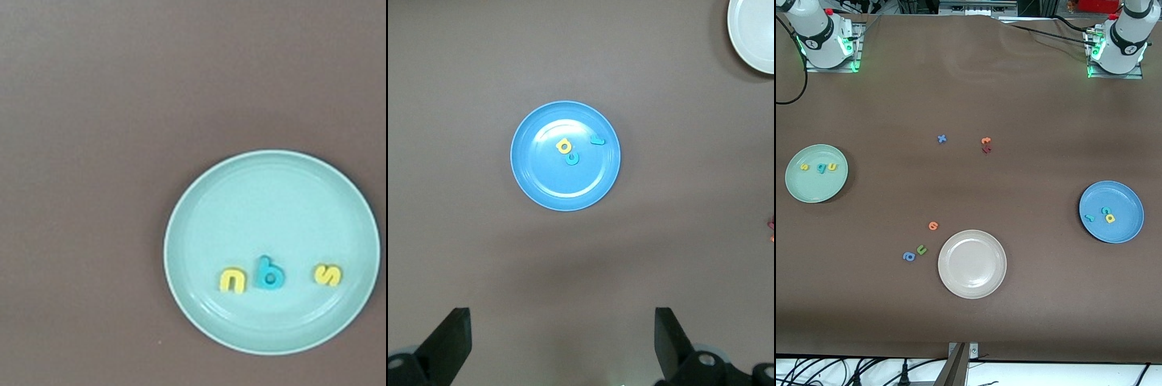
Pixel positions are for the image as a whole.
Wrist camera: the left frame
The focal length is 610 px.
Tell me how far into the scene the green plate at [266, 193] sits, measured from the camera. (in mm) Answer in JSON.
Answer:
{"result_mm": 561}
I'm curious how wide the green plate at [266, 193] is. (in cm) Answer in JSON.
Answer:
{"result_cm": 20.0}
